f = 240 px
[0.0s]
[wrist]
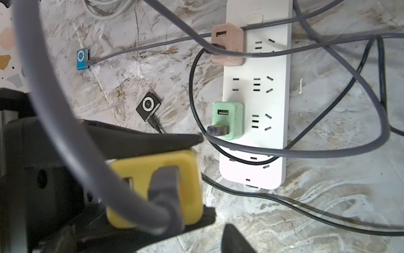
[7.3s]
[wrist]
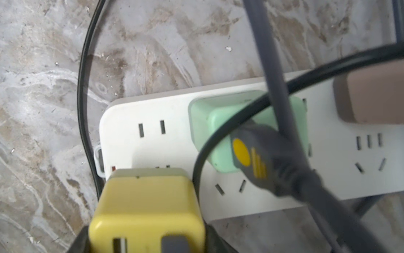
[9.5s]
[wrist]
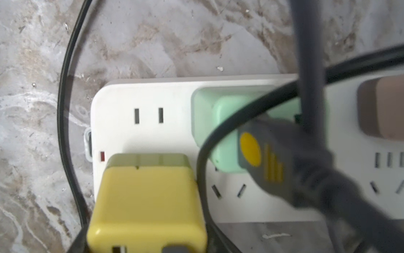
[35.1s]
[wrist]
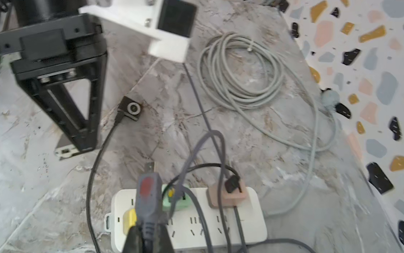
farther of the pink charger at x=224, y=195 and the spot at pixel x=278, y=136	spot at pixel x=278, y=136
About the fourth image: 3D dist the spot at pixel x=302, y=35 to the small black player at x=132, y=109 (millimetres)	561
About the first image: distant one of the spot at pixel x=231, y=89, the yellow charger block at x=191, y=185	spot at pixel x=231, y=89
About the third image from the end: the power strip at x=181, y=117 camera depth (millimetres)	142
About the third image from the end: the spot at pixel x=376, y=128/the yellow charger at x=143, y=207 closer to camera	yellow charger at x=143, y=207
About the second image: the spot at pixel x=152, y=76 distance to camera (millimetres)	162
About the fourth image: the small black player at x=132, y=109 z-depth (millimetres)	410
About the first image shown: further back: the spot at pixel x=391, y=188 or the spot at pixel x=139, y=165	spot at pixel x=391, y=188
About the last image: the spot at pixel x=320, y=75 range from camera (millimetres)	705
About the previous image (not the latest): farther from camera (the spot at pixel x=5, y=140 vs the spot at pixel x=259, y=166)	spot at pixel x=5, y=140
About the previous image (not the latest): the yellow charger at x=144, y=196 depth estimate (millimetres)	89
